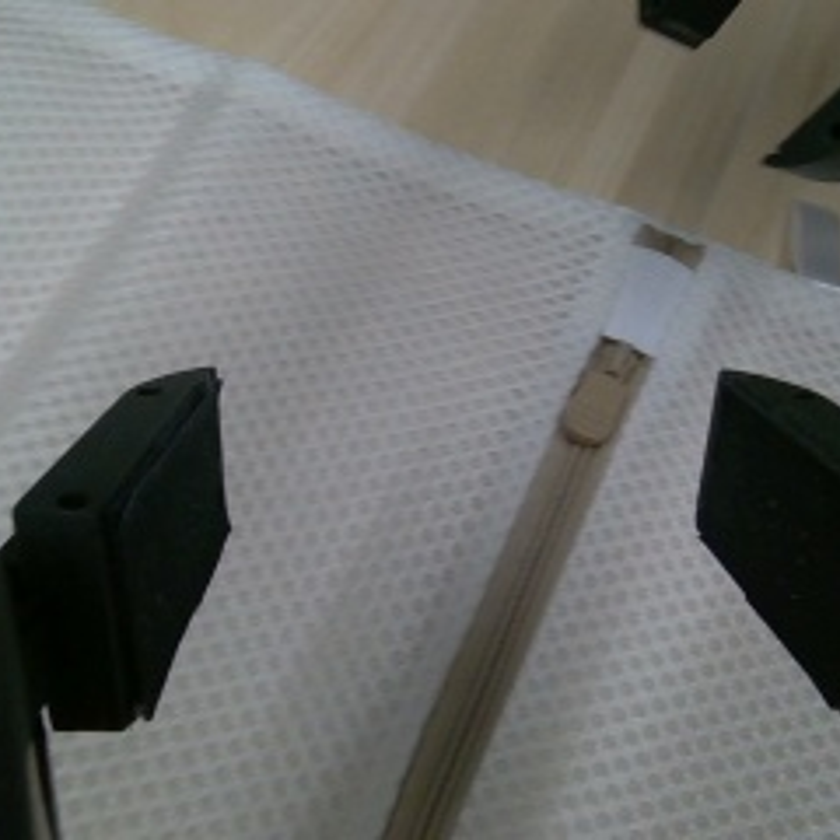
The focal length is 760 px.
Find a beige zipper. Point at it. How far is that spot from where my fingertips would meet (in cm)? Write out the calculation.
Where the fingertips would meet: at (477, 470), depth ≈ 11.4 cm
Beige zipper: at (575, 463), depth ≈ 16.0 cm
Ahead = object depth - fingertip depth = 16.0 - 11.4 = 4.6 cm
Right of the fingertips ≈ 2.5 cm
Down from the fingertips ≈ 0.2 cm
Straight-line distance = √(ahead² + right² + down²) = √(4.6² + 2.5² + 0.2²) = 5.2 cm
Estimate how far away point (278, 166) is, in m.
0.180
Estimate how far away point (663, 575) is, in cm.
15.4
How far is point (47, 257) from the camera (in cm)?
16.6
